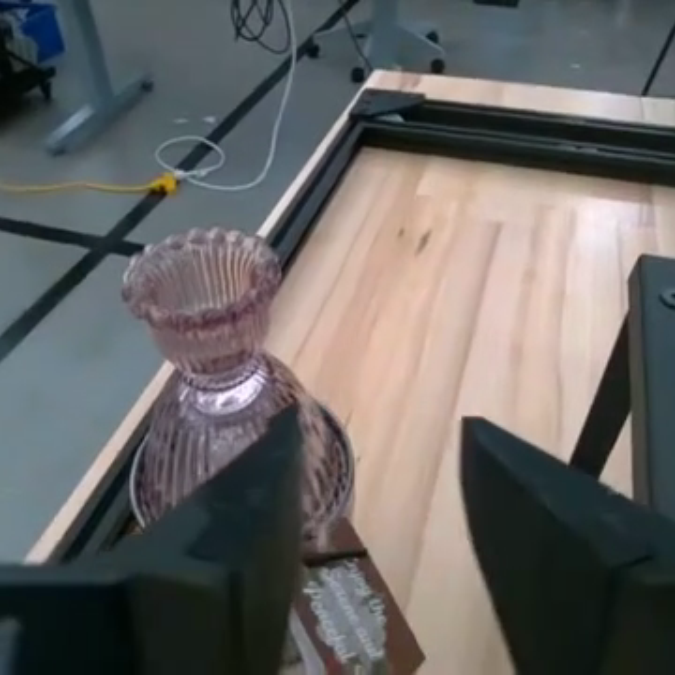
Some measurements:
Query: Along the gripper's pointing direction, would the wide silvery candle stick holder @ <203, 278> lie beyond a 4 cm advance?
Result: yep
